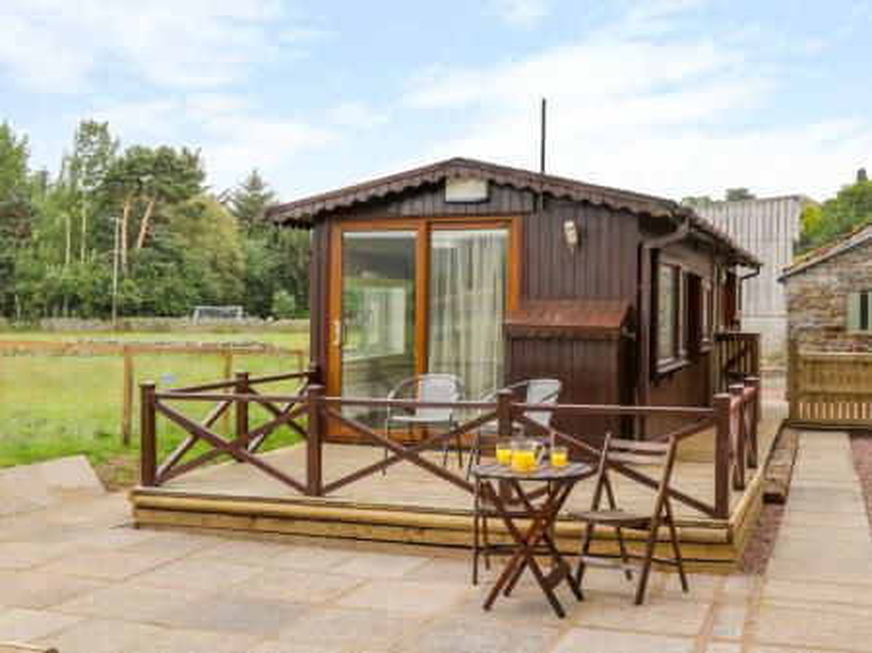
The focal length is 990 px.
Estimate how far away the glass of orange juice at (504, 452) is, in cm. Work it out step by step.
Endpoints: (504, 438), (503, 465)
Real size ≈ 14.1 cm
Size in pixels = √((504 − 503)² + (465 − 438)²) = 27 px
Depth = focal length × real size ÷ size in pixels = 990 × 14.1 ÷ 27 = 517.0 cm
